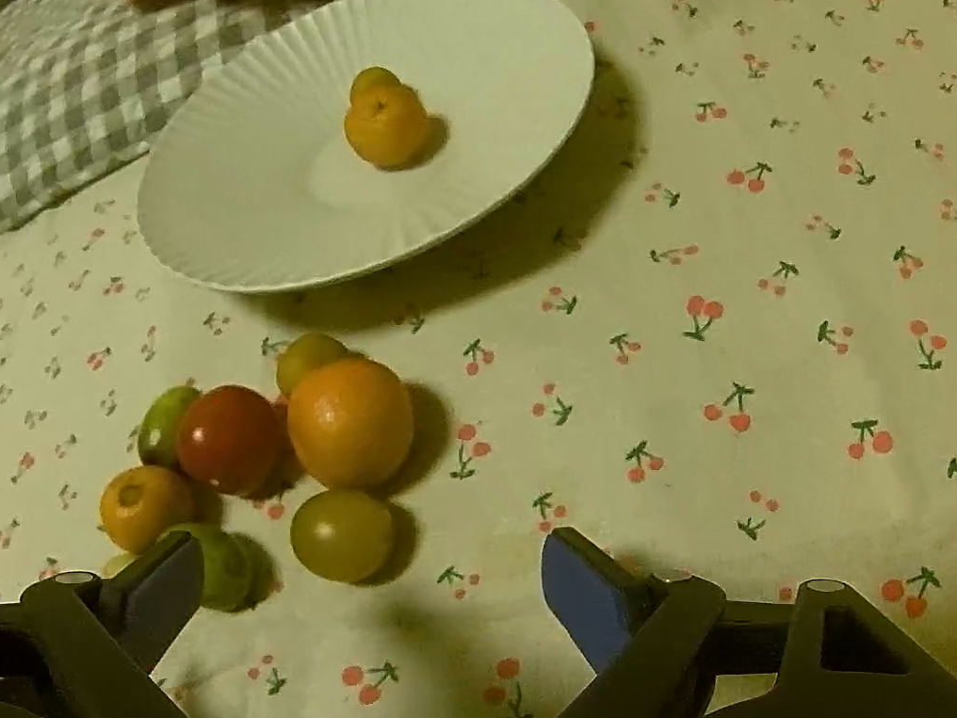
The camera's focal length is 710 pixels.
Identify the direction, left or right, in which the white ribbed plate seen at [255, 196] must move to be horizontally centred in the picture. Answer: Right
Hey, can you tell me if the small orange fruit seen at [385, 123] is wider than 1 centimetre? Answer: Yes
